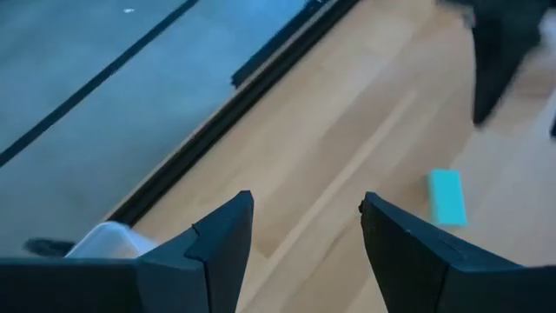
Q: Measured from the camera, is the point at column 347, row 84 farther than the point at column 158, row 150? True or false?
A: false
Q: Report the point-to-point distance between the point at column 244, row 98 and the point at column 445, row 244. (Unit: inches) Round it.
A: 13 inches
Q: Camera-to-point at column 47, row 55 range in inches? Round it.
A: 60 inches
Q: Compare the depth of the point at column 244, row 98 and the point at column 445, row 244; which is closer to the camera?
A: the point at column 445, row 244
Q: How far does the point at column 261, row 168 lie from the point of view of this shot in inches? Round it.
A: 14 inches
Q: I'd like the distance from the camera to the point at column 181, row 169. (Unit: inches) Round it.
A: 14 inches
